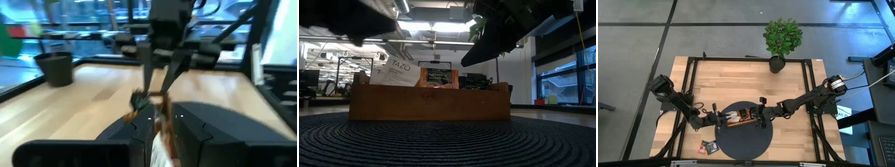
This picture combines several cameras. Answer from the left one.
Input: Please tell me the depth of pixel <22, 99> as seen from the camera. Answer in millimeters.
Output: Estimated at 434mm.
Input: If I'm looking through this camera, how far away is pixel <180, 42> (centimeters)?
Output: That's 27cm.
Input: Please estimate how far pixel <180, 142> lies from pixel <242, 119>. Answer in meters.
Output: 0.31m
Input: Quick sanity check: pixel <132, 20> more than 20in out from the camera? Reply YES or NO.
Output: YES
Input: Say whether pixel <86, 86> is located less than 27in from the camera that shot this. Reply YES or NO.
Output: YES
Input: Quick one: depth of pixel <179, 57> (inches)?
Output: Looks like 10in.
